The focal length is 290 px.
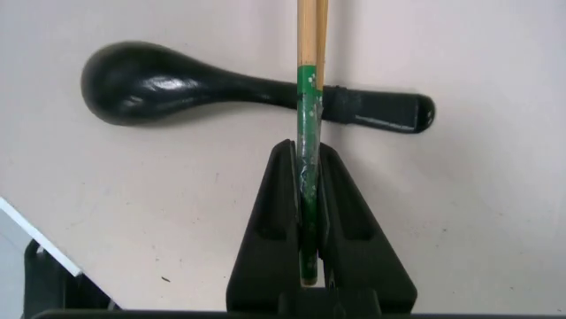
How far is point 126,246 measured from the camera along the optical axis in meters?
0.171

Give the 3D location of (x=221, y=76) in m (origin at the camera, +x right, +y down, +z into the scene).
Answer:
(-0.030, -0.040, 0.143)

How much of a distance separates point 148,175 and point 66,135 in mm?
54

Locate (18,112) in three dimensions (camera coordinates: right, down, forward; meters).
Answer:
(-0.158, -0.026, 0.173)

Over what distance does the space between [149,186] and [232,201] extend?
0.051 metres

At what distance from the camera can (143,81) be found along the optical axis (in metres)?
0.138

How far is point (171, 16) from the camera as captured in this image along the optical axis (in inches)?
7.16

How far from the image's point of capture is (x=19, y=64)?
0.575 ft

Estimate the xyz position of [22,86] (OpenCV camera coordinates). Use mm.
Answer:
(-156, -42, 174)

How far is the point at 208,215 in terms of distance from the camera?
0.174m

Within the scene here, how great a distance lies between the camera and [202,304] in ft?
0.561

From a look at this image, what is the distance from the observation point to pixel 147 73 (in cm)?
13.7

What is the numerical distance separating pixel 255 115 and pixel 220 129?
23 millimetres

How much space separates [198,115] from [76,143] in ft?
0.248

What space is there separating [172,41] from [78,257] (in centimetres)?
14.2

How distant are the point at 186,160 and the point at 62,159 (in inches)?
2.90

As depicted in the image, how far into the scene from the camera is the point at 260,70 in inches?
6.76

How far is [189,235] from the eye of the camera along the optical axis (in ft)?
0.567
